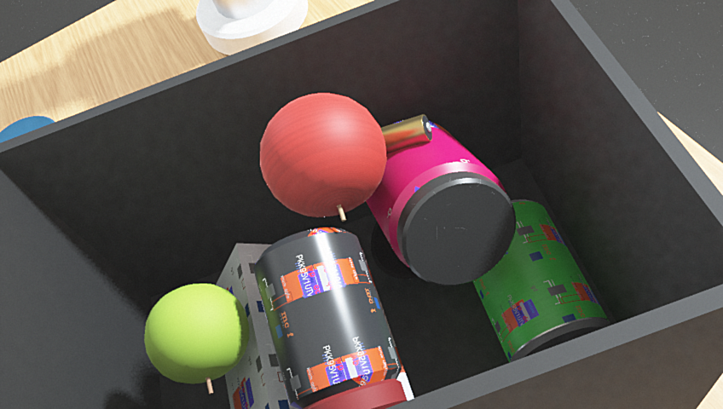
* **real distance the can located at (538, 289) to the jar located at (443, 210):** 10 cm.
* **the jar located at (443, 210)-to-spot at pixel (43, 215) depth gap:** 7 cm.
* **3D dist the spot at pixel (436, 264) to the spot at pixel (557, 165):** 15 cm.
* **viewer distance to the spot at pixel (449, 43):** 45 cm.
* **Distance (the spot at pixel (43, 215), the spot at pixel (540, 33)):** 36 cm.
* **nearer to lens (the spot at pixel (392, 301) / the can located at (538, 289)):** The can located at (538, 289).
